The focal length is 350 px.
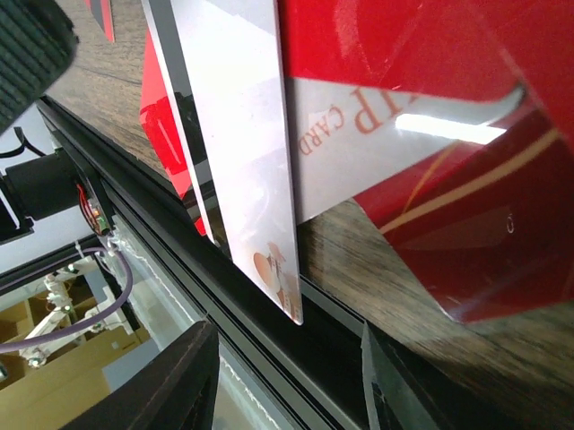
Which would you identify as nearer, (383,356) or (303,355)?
(383,356)

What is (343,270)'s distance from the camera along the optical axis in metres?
0.07

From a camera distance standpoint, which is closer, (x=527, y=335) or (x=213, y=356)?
(x=527, y=335)

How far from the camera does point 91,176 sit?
1.056ft

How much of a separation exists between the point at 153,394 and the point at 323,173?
0.156 feet

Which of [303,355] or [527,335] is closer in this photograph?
[527,335]

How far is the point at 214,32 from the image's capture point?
0.223ft

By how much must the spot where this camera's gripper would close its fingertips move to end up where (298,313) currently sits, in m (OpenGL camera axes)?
(0.002, 0.007, -0.002)

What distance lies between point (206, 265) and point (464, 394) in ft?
0.42

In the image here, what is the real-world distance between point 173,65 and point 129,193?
0.582ft

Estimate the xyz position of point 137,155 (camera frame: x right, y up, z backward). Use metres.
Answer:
(-0.075, 0.030, -0.177)

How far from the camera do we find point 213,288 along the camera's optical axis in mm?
164

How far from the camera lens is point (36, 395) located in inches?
129.44

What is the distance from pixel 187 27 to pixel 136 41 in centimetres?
4.4

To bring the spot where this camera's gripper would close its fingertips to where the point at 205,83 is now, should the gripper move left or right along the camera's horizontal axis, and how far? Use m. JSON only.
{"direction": "left", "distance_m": 0.020}

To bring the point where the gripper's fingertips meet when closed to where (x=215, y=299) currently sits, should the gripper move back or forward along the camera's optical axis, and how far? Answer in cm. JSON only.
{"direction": "forward", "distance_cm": 7.9}

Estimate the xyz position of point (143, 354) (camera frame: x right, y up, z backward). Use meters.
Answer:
(-1.576, -1.546, -3.849)

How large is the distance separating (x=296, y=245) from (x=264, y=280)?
0.03 m

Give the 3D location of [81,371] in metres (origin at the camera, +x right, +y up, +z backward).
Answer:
(-2.103, -1.614, -3.567)

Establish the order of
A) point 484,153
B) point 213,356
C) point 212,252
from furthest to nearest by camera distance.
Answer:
point 212,252 → point 213,356 → point 484,153

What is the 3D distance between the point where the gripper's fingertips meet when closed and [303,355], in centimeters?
2.9

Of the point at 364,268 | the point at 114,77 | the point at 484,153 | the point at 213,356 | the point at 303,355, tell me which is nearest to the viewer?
the point at 484,153

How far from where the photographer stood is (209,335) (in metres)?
0.09

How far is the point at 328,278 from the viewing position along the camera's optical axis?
3.19 inches

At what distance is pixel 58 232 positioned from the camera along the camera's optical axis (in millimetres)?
677

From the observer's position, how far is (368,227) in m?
0.06

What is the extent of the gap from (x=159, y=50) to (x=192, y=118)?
2.0 cm
